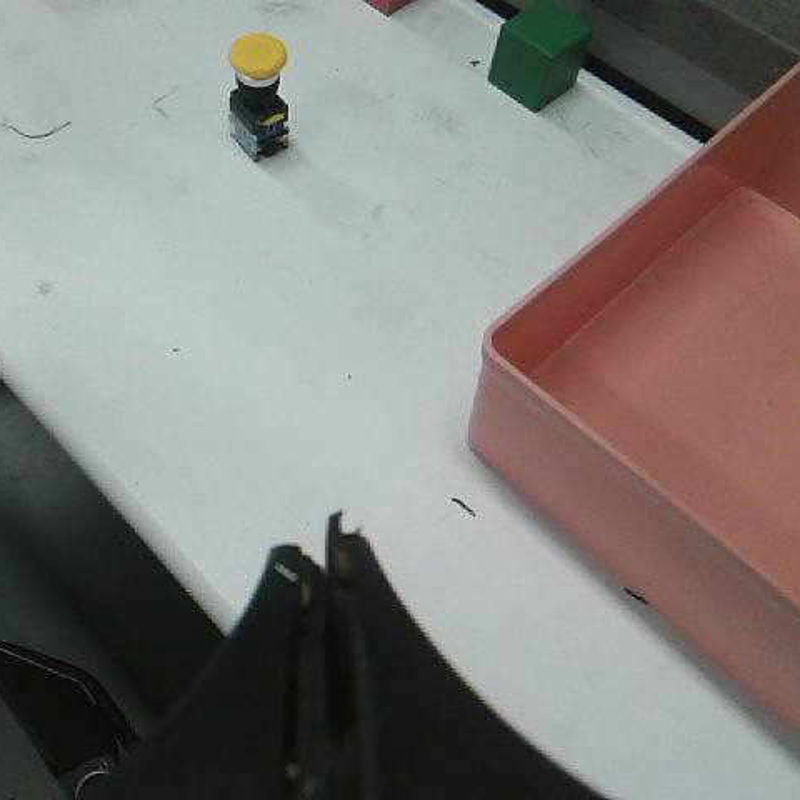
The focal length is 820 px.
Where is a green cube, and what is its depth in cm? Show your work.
Pixel: (542, 42)
Opposite edges: (500, 34), (575, 74)
Apparent size = sqrt((575 - 500)^2 + (74 - 34)^2) = 85 px
True size ≈ 6.4 cm
Depth = focal length * true size / apparent size = 820 * 6.4 / 85 = 61.7 cm
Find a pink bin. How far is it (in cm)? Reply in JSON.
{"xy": [662, 399], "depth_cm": 48.4}
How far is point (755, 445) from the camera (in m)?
0.470
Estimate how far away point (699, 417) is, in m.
0.479
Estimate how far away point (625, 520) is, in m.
0.386
